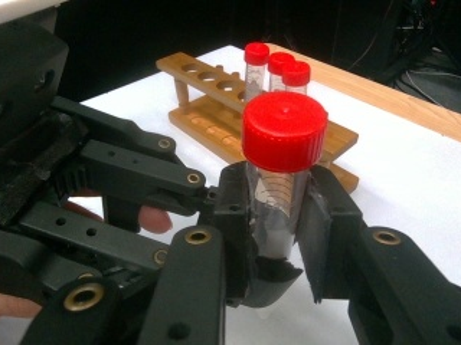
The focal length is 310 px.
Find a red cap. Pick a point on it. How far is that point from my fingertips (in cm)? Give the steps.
Where the fingertips would meet: pixel (267, 190), depth: about 11.2 cm
Red cap: pixel (284, 115), depth: about 6.1 cm
Forward = object depth - fingertip depth = 6.1 - 11.2 = -5.1 cm
Right of the fingertips: about -0.1 cm
Down from the fingertips: about -1.8 cm
Straight-line distance = sqrt(forward^2 + right^2 + down^2) = sqrt((-5.1)^2 + (-0.1)^2 + (-1.8)^2) = 5.4 cm
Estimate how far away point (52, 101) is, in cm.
12.2
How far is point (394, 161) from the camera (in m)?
0.34
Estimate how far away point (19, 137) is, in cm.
11.2
